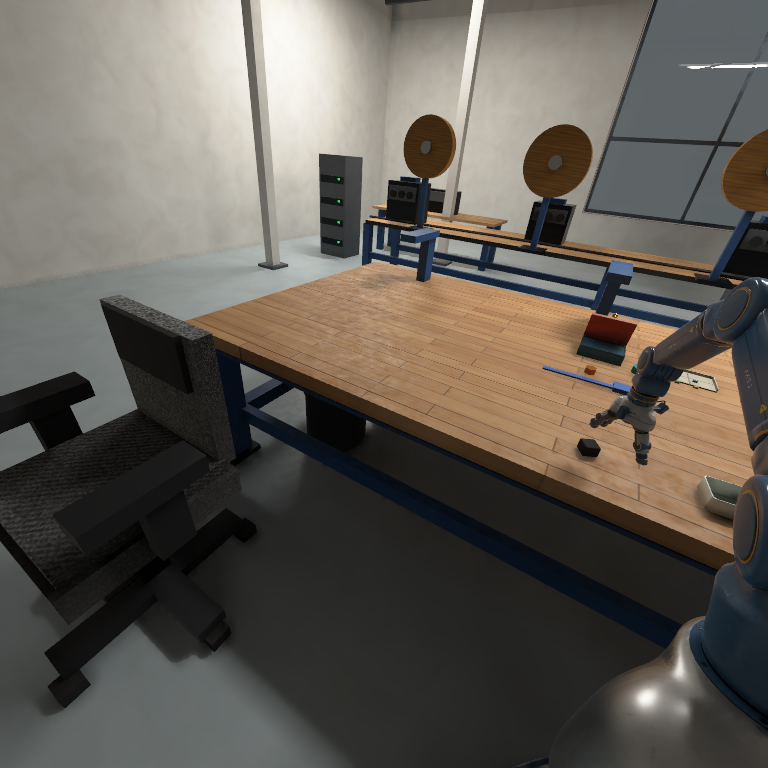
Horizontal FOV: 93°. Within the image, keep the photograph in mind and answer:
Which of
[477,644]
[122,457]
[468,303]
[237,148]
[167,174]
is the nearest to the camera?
[122,457]

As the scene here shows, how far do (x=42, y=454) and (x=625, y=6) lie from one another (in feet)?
29.506

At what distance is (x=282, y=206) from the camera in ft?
21.556

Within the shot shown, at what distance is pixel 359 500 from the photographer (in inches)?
71.88

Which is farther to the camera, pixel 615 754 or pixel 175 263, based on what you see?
pixel 175 263

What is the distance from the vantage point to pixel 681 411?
1298 mm

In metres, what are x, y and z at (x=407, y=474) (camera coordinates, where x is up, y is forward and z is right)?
(-0.500, 2.001, 0.130)

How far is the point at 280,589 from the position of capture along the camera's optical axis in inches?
56.25

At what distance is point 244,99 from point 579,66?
5.602m

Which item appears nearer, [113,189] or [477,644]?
[477,644]

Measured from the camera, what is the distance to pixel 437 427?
111.5 cm

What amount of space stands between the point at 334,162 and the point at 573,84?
15.029 ft

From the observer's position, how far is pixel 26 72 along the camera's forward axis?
11.403 feet

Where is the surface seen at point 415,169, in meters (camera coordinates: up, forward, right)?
(2.493, 4.212, 0.366)

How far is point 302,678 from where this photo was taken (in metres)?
1.193

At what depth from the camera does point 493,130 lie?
23.691 feet

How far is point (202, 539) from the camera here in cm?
147.6

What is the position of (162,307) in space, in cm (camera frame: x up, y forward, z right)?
(78.6, 372.1, -227.5)

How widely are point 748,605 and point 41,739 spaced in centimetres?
169.0

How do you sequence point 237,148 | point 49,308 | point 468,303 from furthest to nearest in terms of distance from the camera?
point 237,148, point 49,308, point 468,303

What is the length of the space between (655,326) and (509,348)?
104.7 cm

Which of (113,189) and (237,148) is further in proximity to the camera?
(237,148)

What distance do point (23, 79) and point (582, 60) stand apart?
7762mm
